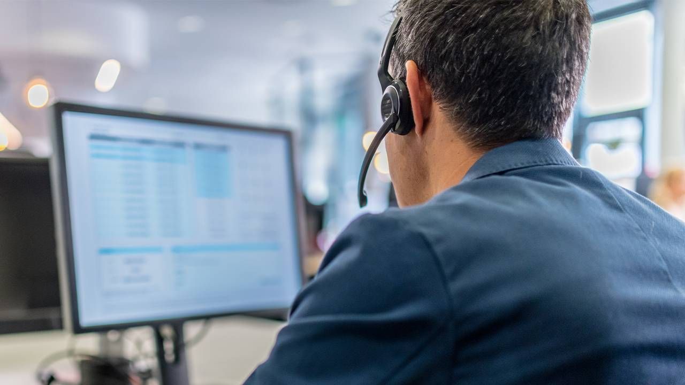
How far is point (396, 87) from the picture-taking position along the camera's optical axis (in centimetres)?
67

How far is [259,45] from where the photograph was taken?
7555mm

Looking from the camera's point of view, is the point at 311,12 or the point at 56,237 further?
the point at 311,12

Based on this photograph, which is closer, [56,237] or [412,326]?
[412,326]

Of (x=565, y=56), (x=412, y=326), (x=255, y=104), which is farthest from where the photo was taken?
(x=255, y=104)

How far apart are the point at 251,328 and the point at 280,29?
593 cm

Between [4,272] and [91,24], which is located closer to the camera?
[4,272]

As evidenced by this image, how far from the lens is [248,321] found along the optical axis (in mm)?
1610

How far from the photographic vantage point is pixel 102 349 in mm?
1232

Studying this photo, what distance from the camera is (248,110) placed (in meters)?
10.6

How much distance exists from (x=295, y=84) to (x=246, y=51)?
1653mm

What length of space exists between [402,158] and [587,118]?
5.57 metres

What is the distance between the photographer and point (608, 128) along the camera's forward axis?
18.3ft

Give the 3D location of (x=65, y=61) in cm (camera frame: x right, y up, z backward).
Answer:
(-297, 141, -624)

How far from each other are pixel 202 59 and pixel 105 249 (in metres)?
7.64

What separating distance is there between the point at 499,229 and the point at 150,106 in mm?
10046

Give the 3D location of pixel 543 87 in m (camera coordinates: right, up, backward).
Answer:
(0.20, 0.10, -0.57)

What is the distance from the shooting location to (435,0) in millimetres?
601

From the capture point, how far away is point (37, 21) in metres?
5.99

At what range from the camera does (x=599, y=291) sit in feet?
1.48

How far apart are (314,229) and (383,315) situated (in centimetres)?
259

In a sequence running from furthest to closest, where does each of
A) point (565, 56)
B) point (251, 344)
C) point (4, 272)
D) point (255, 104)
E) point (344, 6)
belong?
point (255, 104) → point (344, 6) → point (251, 344) → point (4, 272) → point (565, 56)

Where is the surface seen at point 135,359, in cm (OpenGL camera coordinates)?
(-42, -34, -118)
